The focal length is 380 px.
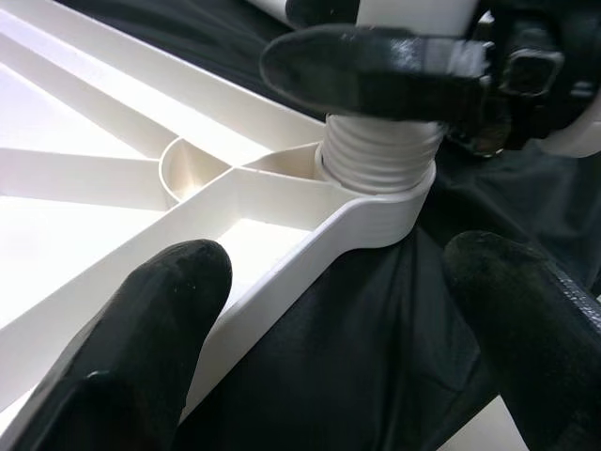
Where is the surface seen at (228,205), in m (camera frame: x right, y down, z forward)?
(-0.033, -0.009, 0.167)

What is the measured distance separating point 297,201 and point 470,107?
0.086 meters

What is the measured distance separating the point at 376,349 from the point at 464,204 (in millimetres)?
108

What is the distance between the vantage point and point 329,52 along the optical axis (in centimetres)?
9.7

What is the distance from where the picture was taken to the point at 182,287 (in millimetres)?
75

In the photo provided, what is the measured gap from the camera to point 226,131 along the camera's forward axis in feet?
0.709

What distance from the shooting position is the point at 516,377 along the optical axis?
0.233 ft

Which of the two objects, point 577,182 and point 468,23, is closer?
point 468,23

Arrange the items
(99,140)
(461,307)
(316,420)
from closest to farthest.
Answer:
(461,307) → (316,420) → (99,140)

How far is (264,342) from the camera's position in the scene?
5.90 inches

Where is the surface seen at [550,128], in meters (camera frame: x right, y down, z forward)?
(0.067, -0.027, 0.104)

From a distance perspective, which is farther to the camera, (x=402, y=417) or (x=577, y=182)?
(x=577, y=182)

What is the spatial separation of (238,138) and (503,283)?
0.168 meters

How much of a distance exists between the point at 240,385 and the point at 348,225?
0.075 m

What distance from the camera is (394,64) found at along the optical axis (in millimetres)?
91

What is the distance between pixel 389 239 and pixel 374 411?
75 mm

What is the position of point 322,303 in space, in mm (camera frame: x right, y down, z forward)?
(8, 33, 163)

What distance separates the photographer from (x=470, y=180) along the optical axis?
228mm

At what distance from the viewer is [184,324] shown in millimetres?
73

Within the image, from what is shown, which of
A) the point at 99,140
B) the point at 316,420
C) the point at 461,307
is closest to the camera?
the point at 461,307

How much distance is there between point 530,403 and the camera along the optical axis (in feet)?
0.223

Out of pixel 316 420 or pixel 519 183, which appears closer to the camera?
pixel 316 420

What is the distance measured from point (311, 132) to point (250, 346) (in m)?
0.107
